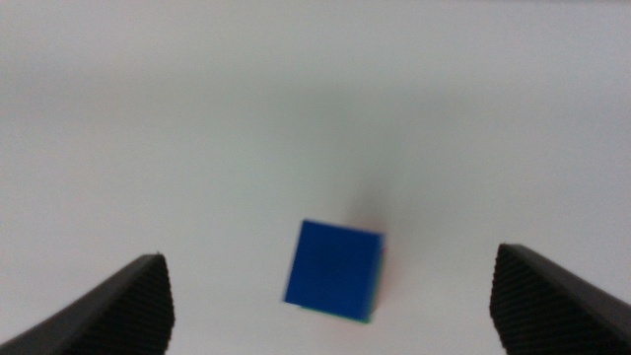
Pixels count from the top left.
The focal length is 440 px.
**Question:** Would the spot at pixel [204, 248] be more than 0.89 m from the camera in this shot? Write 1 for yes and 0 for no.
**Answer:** 0

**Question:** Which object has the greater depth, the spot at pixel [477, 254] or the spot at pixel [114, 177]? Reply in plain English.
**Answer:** Comparing the spot at pixel [114, 177] and the spot at pixel [477, 254], the more distant object is the spot at pixel [114, 177].

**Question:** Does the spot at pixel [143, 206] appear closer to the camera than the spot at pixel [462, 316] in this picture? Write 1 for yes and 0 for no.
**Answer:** 0

